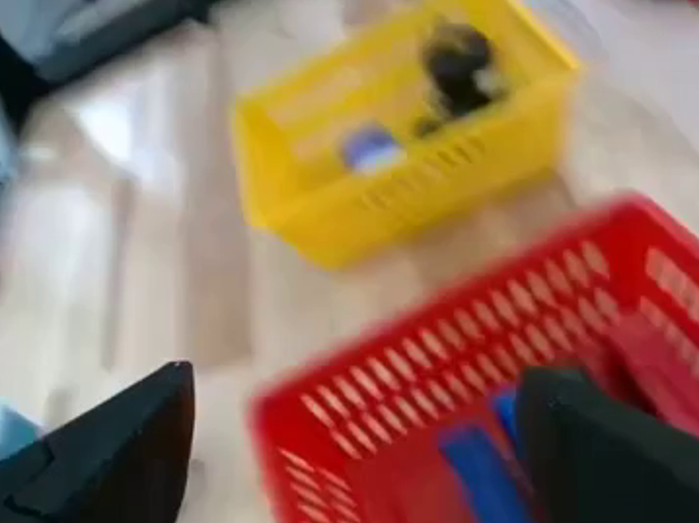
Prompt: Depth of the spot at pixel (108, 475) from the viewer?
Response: 6.7 centimetres

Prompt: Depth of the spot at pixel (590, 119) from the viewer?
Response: 32.5 centimetres

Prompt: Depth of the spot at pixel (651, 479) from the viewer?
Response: 7.4 centimetres

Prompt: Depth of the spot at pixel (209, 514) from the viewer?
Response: 26.7 centimetres

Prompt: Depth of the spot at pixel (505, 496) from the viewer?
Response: 19.3 centimetres

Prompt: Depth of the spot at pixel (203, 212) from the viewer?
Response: 40.2 centimetres

